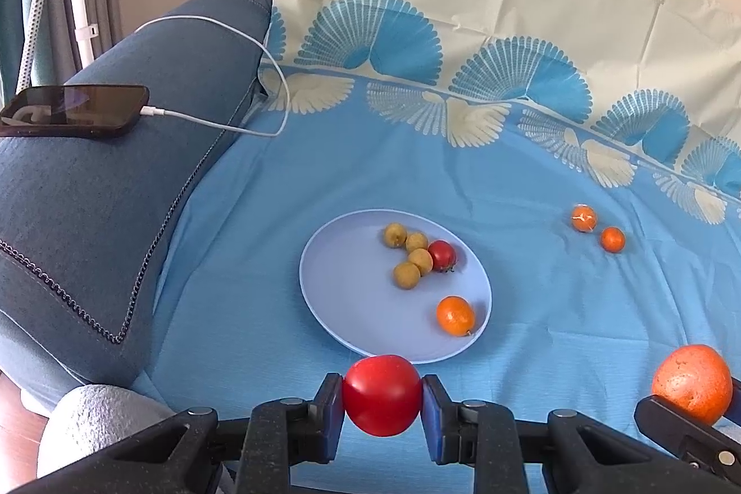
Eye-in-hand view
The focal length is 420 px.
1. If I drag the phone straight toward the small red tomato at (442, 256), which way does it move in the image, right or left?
right
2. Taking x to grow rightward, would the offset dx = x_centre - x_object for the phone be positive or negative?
positive
